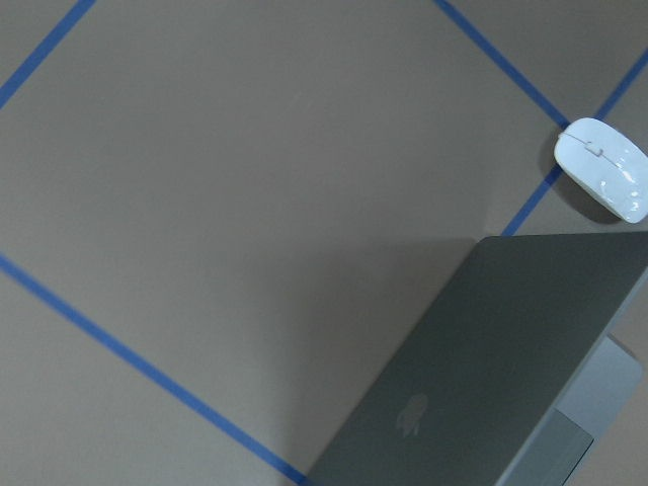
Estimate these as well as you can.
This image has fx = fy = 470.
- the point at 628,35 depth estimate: 0.441 m
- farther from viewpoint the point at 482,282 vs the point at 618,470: the point at 618,470
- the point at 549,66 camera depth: 0.429 m
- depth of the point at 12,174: 0.364 m
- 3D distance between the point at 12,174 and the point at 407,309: 0.340 m
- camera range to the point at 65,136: 0.370 m
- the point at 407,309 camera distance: 0.418 m
